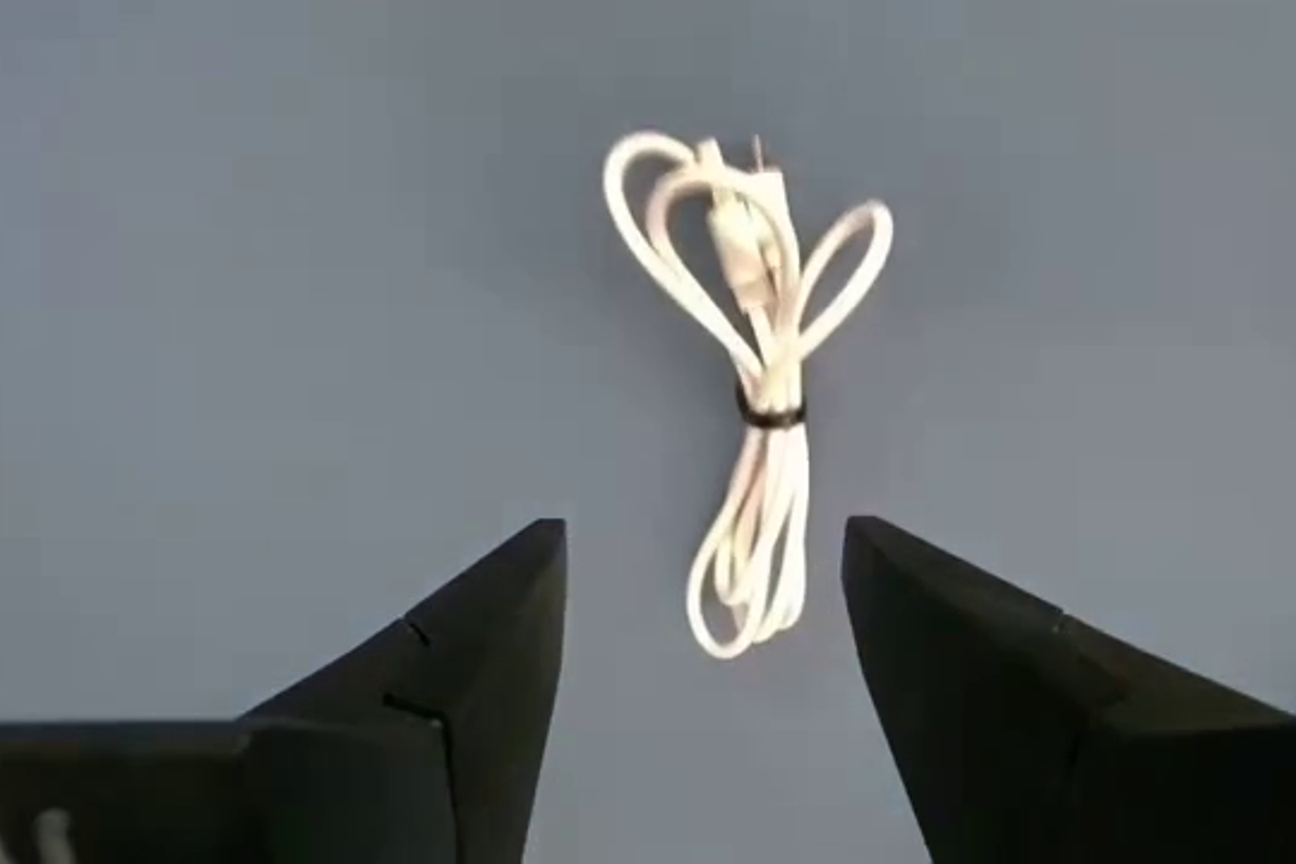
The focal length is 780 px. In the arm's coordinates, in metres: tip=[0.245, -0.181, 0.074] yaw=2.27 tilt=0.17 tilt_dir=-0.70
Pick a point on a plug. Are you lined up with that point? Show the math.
Plug: pixel (747, 248)
Spot straight below the gripper: (747, 406)
Gap right in the picture ≈ -0.001 m
Gap up in the picture ≈ 0.035 m
Picture right, in the arm's axes = (cos(yaw), sin(yaw)) = (cos(2.27), sin(2.27)) = (-0.644, 0.765)
Picture up, in the arm's axes = (-sin(yaw), cos(yaw)) = (-0.765, -0.644)
Move = gap right × picture right + gap up × picture up = -0.001 × (-0.644, 0.765) + 0.035 × (-0.765, -0.644) = (-0.026, -0.023) m
Target = tip + move = (0.245, -0.181) + (-0.026, -0.023) = (0.219, -0.204) m
Distance to move = √((-0.026)² + (-0.023)²) = 0.035 m
Lined up (within 0.02 m)? 0.035 ≥ 0.02, so no
